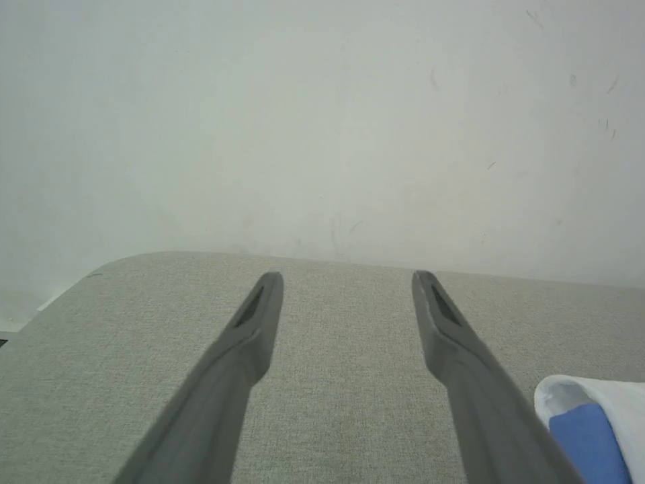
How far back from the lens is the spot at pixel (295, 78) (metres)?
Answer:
0.449 m
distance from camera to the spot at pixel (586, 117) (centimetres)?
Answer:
43.2 cm
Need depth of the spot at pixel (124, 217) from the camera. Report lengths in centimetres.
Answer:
57.8 cm
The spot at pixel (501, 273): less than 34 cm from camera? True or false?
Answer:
false
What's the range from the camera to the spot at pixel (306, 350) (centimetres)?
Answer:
28.3 cm
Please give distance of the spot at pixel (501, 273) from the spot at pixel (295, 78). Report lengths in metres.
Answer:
0.473 m
